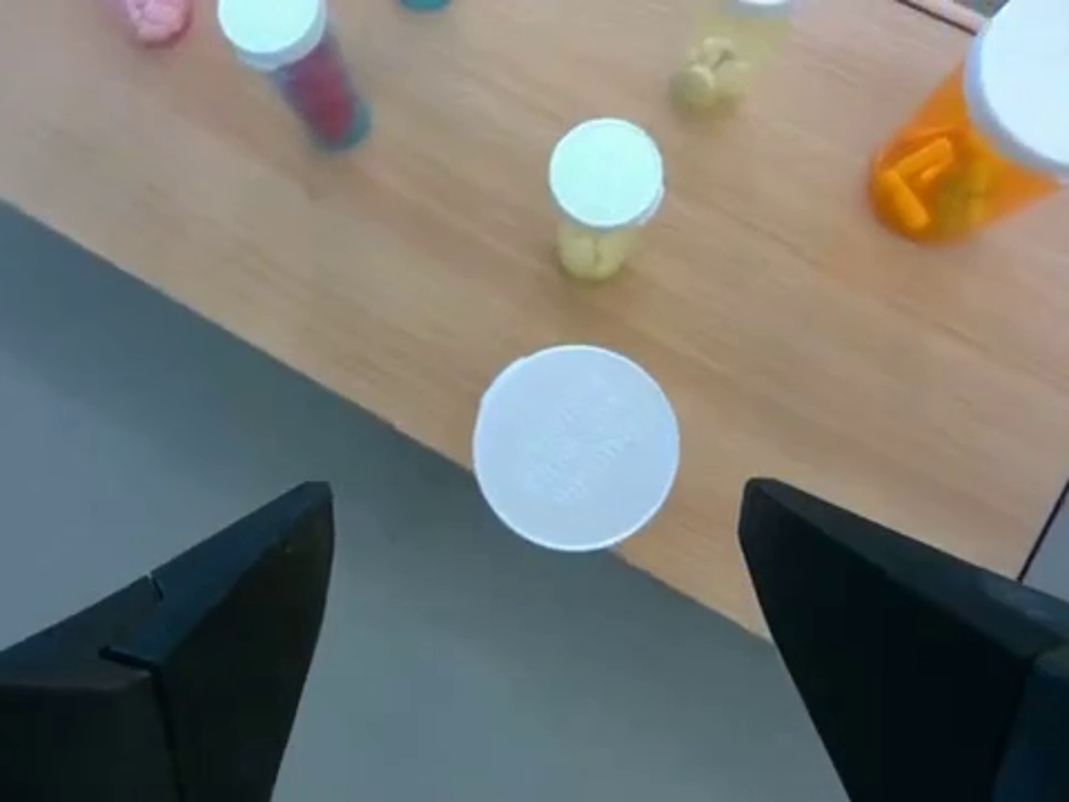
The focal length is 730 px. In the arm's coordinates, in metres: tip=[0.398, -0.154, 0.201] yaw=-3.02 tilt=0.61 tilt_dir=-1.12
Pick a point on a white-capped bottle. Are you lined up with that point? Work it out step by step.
White-capped bottle: pixel (577, 448)
Where the gripper would land if lowered straight down: (579, 530)
Error right in the image ~ 0.000 m
Error up in the image ~ 0.017 m
Image right, in the arm's axes = (cos(yaw), sin(yaw)) = (cos(-3.02), sin(-3.02)) = (-0.993, -0.121)
Image up, in the arm's axes = (-sin(yaw), cos(yaw)) = (0.121, -0.993)
Move = error right * image right + error up * image up = 0.000 * (-0.993, -0.121) + 0.017 * (0.121, -0.993) = (0.002, -0.017) m
Target = tip + move = (0.398, -0.154) + (0.002, -0.017) = (0.400, -0.171) m
Distance to move = sqrt(0.002**2 + (-0.017)**2) = 0.017 m
Lined up (within 0.02 m)? 0.017 < 0.02, so yes
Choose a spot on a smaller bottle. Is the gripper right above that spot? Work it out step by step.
Smaller bottle: pixel (602, 188)
Where the gripper would land if lowered straight down: (579, 530)
Error right in the image ~ 0.006 m
Error up in the image ~ 0.078 m
Image right, in the arm's axes = (cos(yaw), sin(yaw)) = (cos(-3.02), sin(-3.02)) = (-0.993, -0.121)
Image up, in the arm's axes = (-sin(yaw), cos(yaw)) = (0.121, -0.993)
Move = error right * image right + error up * image up = 0.006 * (-0.993, -0.121) + 0.078 * (0.121, -0.993) = (0.003, -0.078) m
Target = tip + move = (0.398, -0.154) + (0.003, -0.078) = (0.401, -0.232) m
Distance to move = sqrt(0.003**2 + (-0.078)**2) = 0.078 m
Lined up (within 0.02 m)? 0.078 >= 0.02, so no
